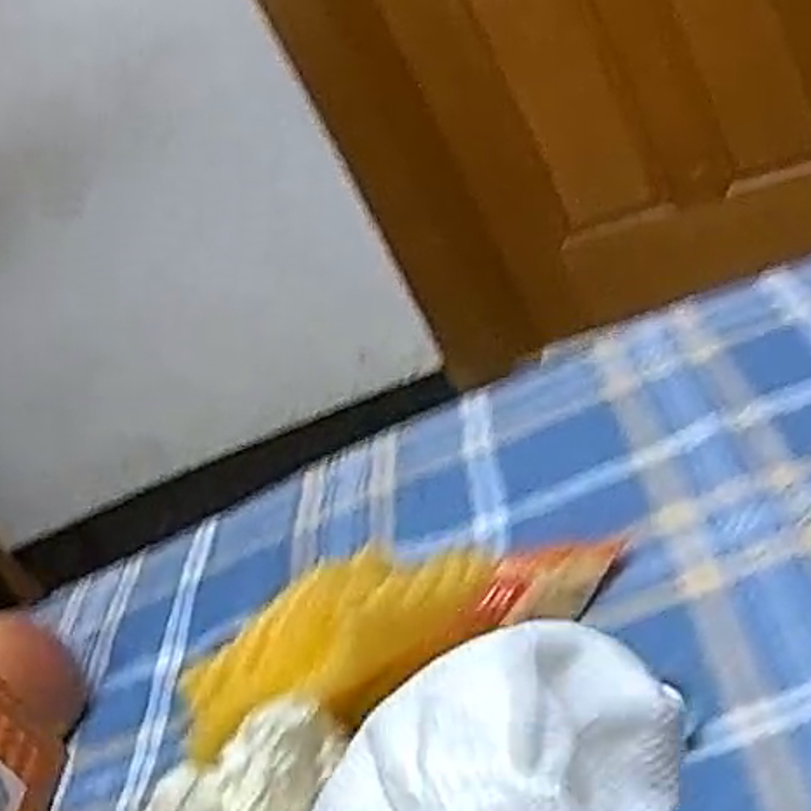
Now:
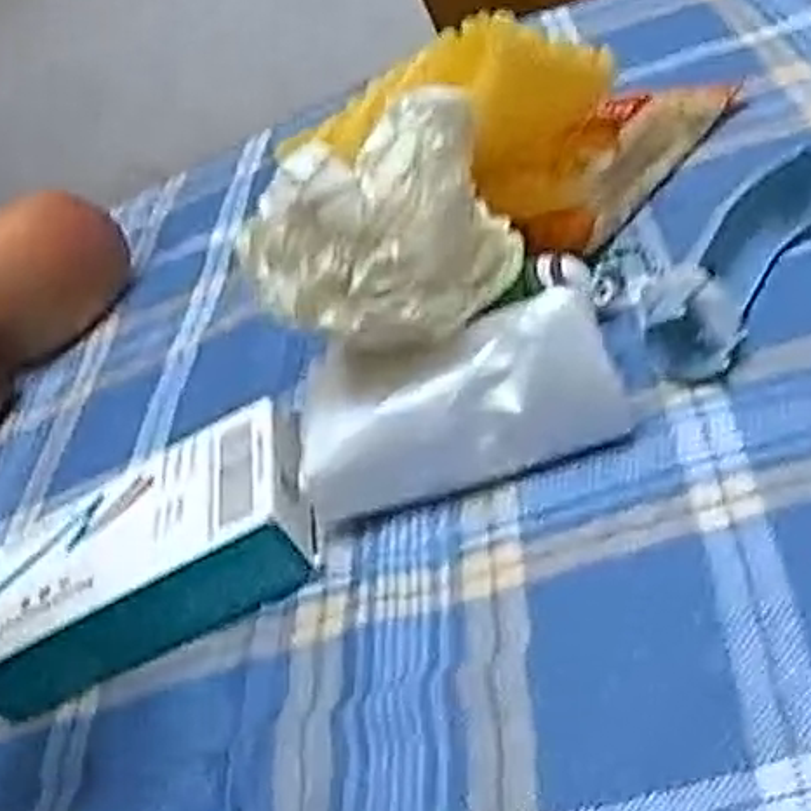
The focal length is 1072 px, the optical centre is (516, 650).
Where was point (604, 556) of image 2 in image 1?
out of view
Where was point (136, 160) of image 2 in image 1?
[127, 436]
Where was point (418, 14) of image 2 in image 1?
[393, 284]
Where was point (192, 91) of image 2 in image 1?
[180, 362]
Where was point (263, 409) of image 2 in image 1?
out of view
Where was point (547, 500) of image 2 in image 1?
out of view
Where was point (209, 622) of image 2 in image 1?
out of view
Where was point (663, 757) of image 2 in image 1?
out of view
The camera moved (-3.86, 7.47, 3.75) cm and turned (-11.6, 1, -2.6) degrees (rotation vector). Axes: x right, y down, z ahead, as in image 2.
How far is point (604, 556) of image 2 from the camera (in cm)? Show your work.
In image 1: out of view, so can't triangulate
Depth: about 20.2 cm
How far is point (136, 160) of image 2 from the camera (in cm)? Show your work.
In image 1: (127, 436)
Lens distortion: too large to triangulate
Depth: about 171.3 cm
